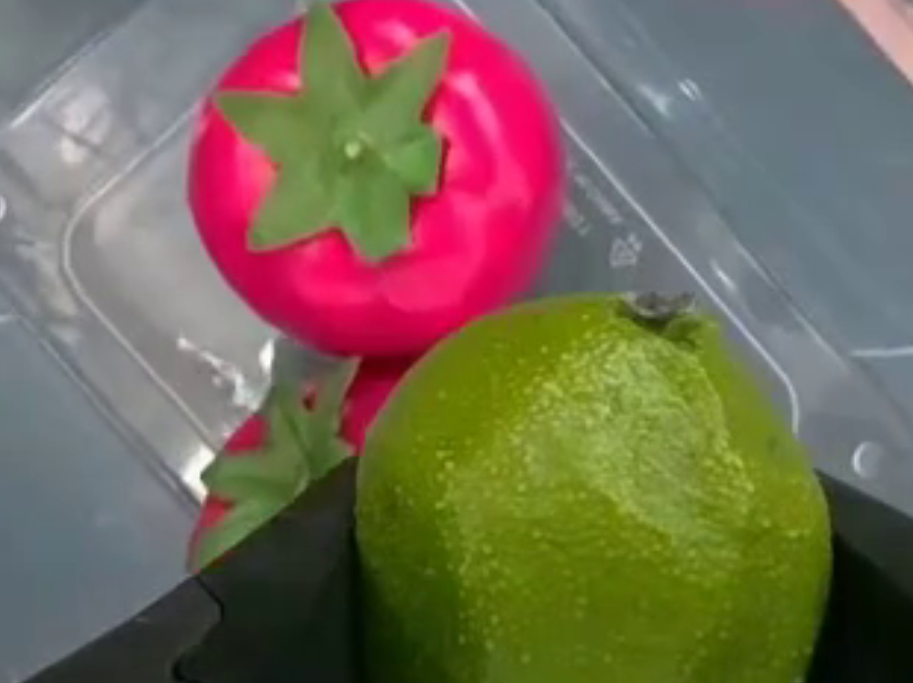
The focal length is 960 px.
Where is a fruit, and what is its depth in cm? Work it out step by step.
Position in the image: (378, 157)
Endpoints: (217, 261), (538, 82)
Apparent span = sqrt((538 - 217)^2 + (261 - 82)^2) = 368 px
True span: about 6.3 cm
Distance = focal length * true span / apparent span = 960 * 6.3 / 368 = 16.4 cm
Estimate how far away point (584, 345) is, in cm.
8.1
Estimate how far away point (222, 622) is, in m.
0.068
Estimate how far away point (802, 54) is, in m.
0.224
